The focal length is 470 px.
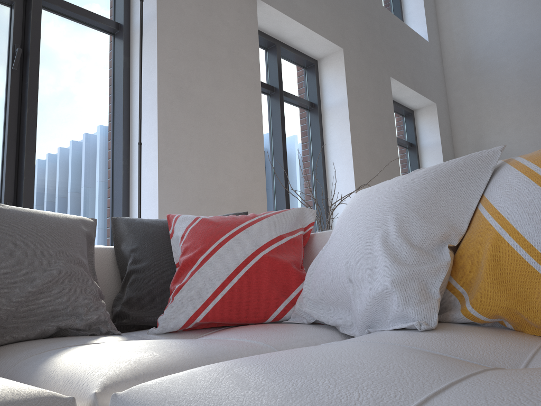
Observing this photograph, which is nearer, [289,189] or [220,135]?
[220,135]

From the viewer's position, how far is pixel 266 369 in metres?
0.59

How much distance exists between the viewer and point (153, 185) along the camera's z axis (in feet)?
9.85

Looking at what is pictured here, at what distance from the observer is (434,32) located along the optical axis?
7018mm

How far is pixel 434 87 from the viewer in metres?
6.66

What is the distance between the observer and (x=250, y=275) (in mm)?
1349

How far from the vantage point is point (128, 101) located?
3.30 meters

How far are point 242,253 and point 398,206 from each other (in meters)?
0.50

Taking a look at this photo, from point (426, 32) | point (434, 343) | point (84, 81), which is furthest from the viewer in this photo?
point (426, 32)

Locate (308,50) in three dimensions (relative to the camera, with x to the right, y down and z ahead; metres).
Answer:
(0.40, -1.61, 4.95)

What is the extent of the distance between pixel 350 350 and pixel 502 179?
1.85 ft

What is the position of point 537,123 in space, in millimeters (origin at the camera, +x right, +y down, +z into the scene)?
(3483, -1037, 6110)

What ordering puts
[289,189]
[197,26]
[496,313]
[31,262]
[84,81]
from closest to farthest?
[496,313] → [31,262] → [84,81] → [197,26] → [289,189]

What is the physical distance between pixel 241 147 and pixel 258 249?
226 cm

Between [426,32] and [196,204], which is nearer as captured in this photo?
[196,204]

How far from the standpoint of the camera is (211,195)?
3281 millimetres

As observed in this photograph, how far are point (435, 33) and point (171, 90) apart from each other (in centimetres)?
532

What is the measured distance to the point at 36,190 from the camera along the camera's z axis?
2.87 m

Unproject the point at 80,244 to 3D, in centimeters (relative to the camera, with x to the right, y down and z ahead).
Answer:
(-58, 13, 142)

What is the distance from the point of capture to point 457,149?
22.3ft

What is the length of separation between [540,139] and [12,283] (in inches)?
256

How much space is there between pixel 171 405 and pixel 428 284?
1.95 ft

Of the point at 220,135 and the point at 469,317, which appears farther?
the point at 220,135
